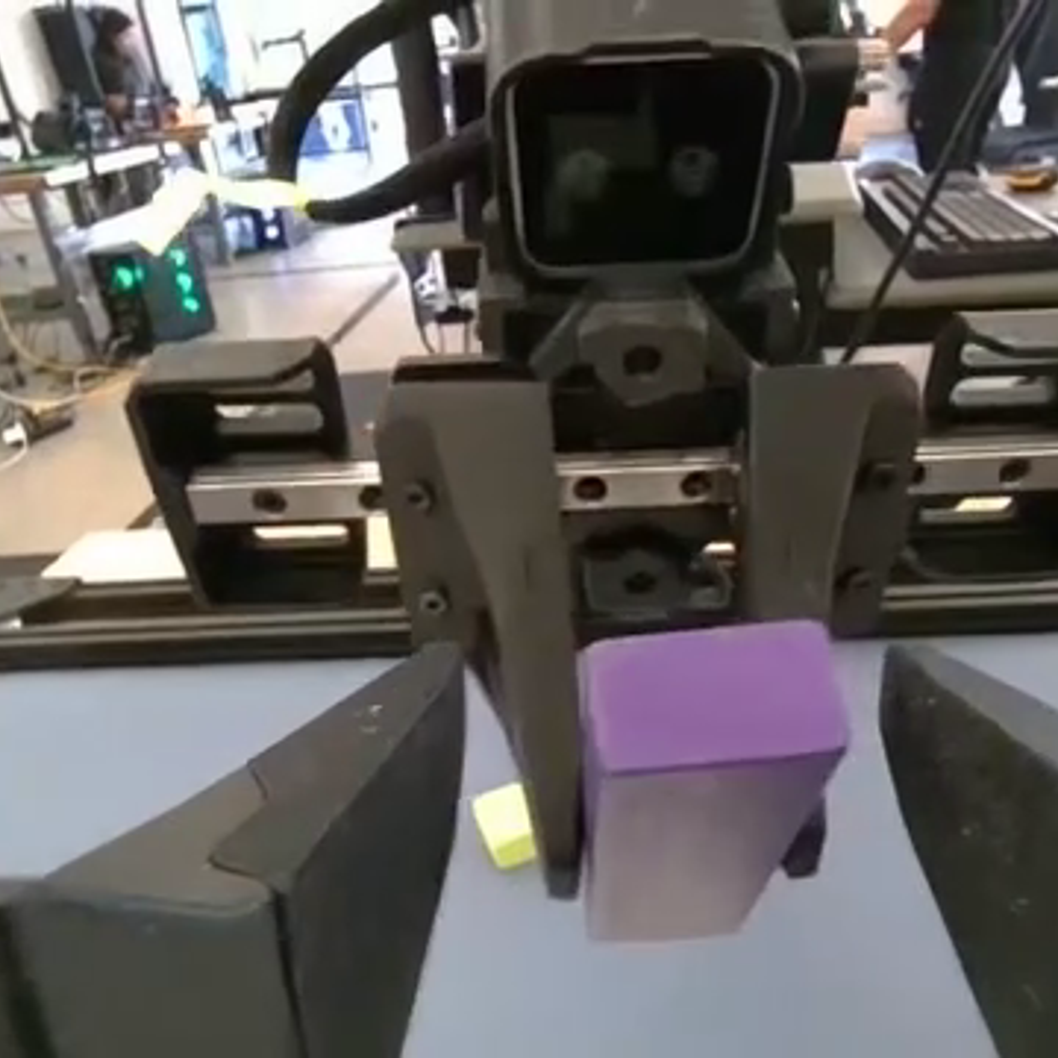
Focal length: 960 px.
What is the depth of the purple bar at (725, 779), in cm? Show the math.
True size ≈ 2.4 cm
Edges: (587, 782), (828, 778)
Apparent size = √((828 - 587)² + (782 - 778)²) = 241 px
Depth = focal length · true size / apparent size = 960 · 2.4 / 241 = 9.6 cm
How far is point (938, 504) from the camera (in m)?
0.206
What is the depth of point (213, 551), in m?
0.193
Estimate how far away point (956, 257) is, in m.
0.856
